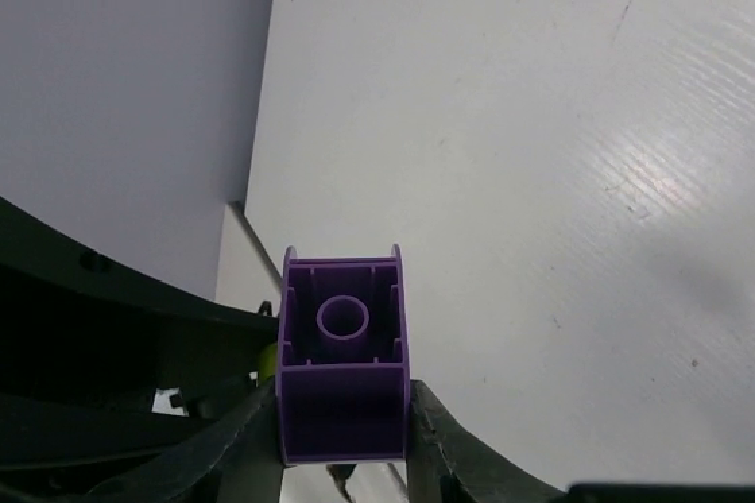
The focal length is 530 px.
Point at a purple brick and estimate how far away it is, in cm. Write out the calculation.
Location: (343, 380)
Edge pixels: (339, 259), (345, 461)
Size in pixels = sqrt((345 - 339)^2 + (461 - 259)^2) = 202 px
Real size: about 5.6 cm
Depth = focal length * real size / size in pixels = 530 * 5.6 / 202 = 14.7 cm
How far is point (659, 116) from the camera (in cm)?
22.8
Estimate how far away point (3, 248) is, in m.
0.140
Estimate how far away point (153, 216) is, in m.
0.686
